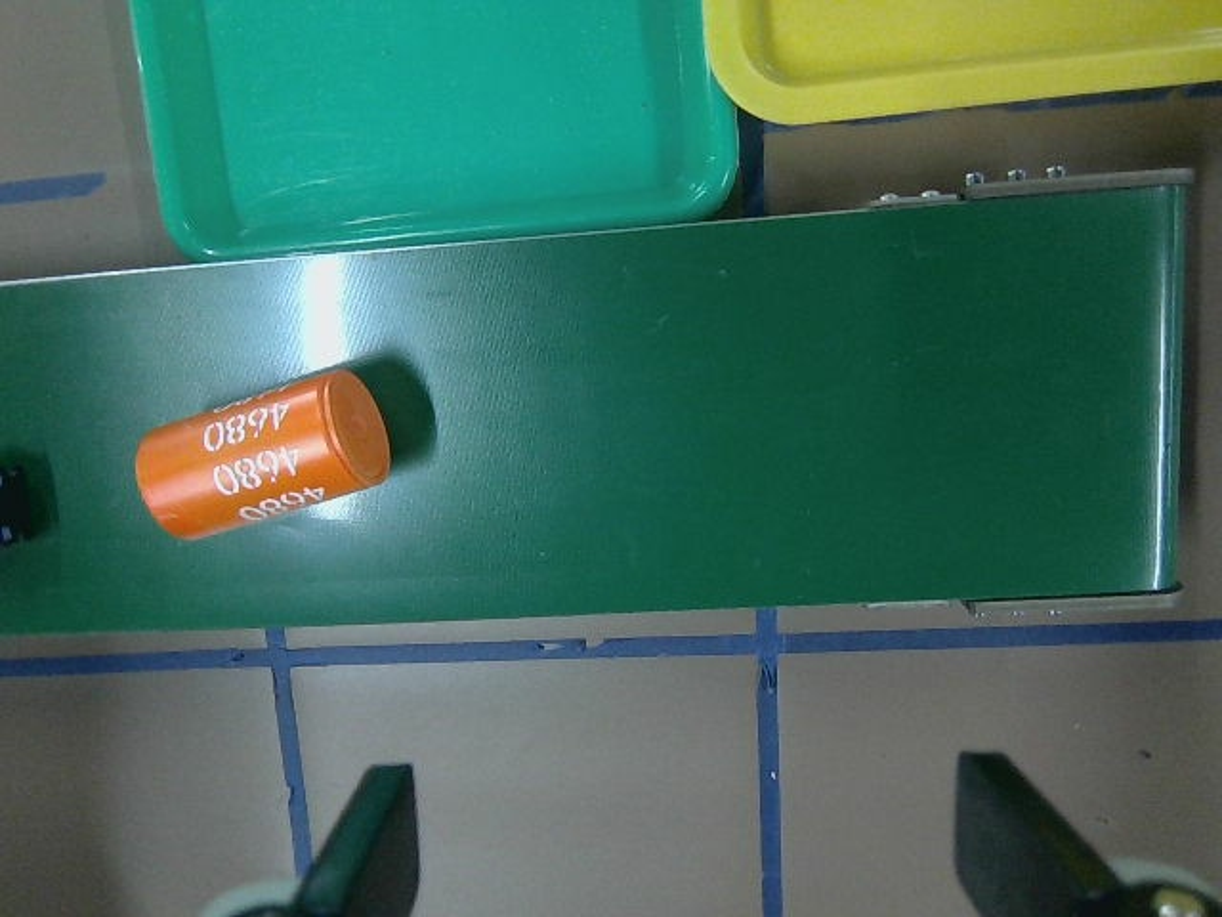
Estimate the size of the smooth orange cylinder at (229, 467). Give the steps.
True span ~ 9.5 cm
Edges: (141, 496), (381, 418)
Span in the image = sqrt((381 - 141)**2 + (496 - 418)**2) = 252 px
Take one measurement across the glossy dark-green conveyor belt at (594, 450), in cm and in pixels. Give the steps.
True span ~ 14.6 cm
Edges: (586, 235), (600, 611)
Span in the image = sqrt((600 - 586)**2 + (611 - 235)**2) = 376 px
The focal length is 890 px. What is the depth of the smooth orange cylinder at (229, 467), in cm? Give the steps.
Depth = focal length * true span / span in the image = 890 * 9.5 / 252 = 33.6 cm
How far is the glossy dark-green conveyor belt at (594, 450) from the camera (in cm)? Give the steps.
Depth = focal length * true span / span in the image = 890 * 14.6 / 376 = 34.6 cm
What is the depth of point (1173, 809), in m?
0.423
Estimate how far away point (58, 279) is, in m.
0.354
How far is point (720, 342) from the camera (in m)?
0.334
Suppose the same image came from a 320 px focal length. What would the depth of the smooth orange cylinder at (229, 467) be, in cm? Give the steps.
Depth = focal length * true span / span in the image = 320 * 9.5 / 252 = 12.1 cm
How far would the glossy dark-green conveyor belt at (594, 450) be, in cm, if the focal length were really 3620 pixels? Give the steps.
Depth = focal length * true span / span in the image = 3620 * 14.6 / 376 = 140.6 cm
